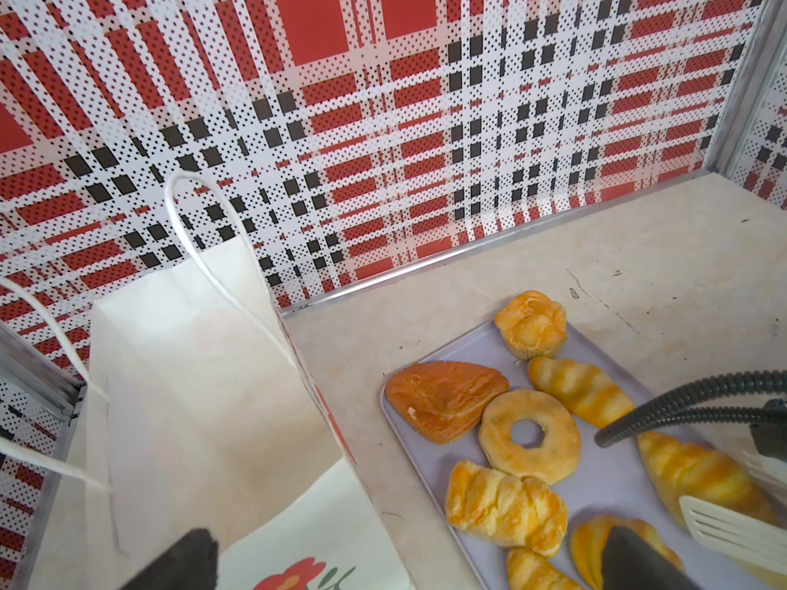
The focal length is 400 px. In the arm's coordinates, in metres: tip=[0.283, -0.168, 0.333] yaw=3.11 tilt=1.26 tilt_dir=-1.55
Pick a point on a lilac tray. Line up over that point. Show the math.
Lilac tray: pixel (609, 485)
Spot straight below the gripper: below the image
Offset right in the image: about 0.160 m
Offset up in the image: about 0.145 m
Image right, in the arm's axes = (cos(yaw), sin(yaw)) = (cos(3.11), sin(3.11)) = (-1.000, 0.032)
Image up, in the arm's axes = (-sin(yaw), cos(yaw)) = (-0.032, -1.000)
Move = offset right * image right + offset up * image up = 0.160 * (-1.000, 0.032) + 0.145 * (-0.032, -1.000) = (-0.165, -0.140) m
New position = tip + move = (0.283, -0.168) + (-0.165, -0.140) = (0.118, -0.308) m
Length of the move = sqrt((-0.165)^2 + (-0.140)^2) = 0.216 m
Lined up to begin with (within 0.02 m)? 0.216 >= 0.02, so no
